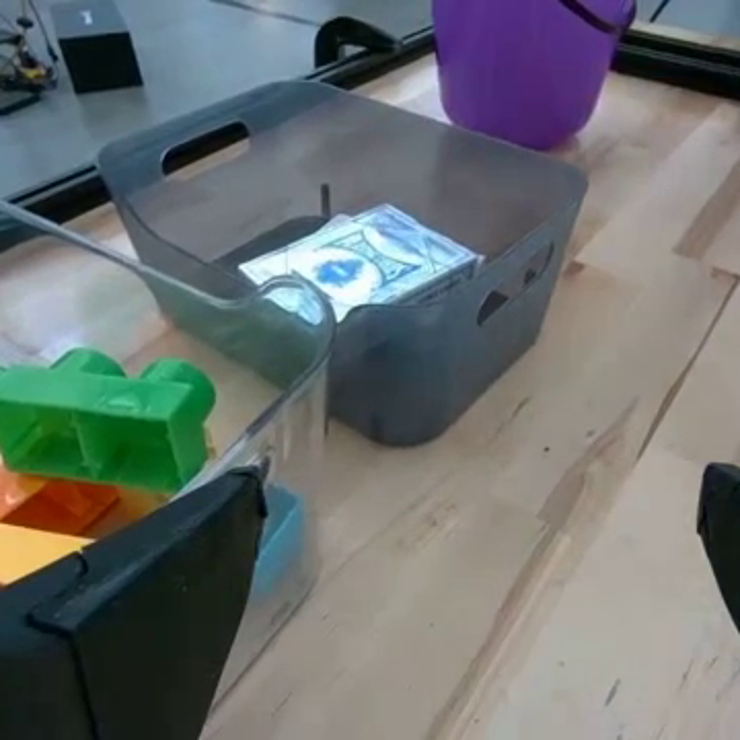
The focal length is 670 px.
- Gripper tips nearest to the card packs located at [358, 260] or the grey bin located at [461, 352]?
- the grey bin
